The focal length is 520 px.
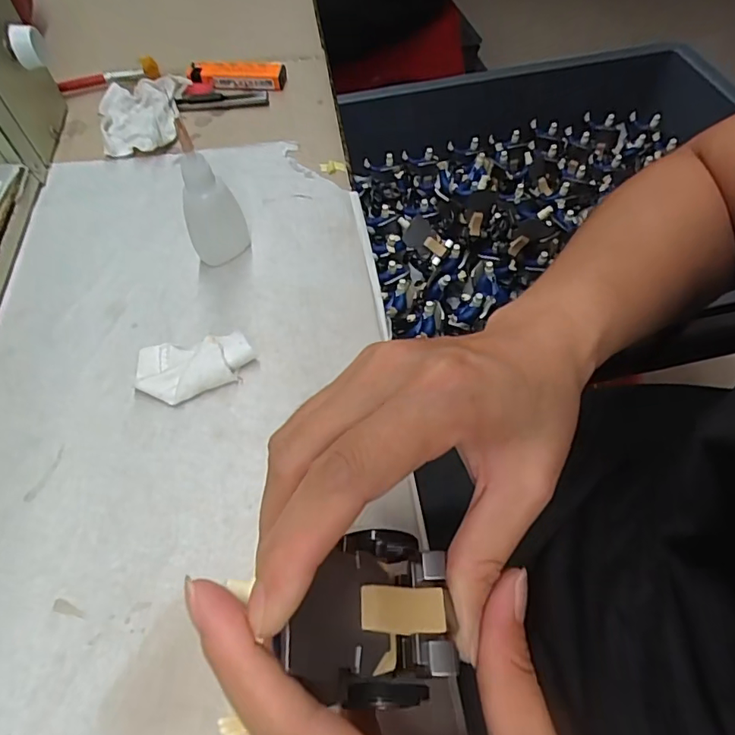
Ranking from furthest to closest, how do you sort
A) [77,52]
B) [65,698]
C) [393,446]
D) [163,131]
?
[77,52] > [163,131] > [65,698] > [393,446]

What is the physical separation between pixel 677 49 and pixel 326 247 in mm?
653

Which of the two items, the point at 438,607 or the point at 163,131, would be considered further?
the point at 163,131

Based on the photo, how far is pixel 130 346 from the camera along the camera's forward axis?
29.0cm

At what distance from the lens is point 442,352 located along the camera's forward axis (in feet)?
0.484

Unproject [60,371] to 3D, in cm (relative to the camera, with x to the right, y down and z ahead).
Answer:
(-16.7, 0.2, 28.2)

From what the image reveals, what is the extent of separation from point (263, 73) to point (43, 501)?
1.180 feet

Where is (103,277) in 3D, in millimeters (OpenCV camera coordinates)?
(-162, -55, 318)

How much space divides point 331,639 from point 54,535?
164 millimetres

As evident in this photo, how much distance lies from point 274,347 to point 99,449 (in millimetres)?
100

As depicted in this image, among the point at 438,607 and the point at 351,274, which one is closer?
the point at 438,607

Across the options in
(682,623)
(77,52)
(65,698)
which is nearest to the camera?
(65,698)

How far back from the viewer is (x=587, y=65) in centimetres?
67.4

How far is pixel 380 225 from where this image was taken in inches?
24.59

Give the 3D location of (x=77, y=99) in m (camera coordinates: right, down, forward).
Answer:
(-0.241, -0.223, 0.429)

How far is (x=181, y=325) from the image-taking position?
0.299m

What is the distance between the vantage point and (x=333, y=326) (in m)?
0.288

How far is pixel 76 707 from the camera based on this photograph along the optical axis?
7.75 inches

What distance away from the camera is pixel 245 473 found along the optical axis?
0.246m

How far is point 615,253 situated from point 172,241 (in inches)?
10.20

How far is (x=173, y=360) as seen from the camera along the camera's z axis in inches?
11.05

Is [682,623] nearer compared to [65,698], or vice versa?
[65,698]

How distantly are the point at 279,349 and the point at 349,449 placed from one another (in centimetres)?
16.4
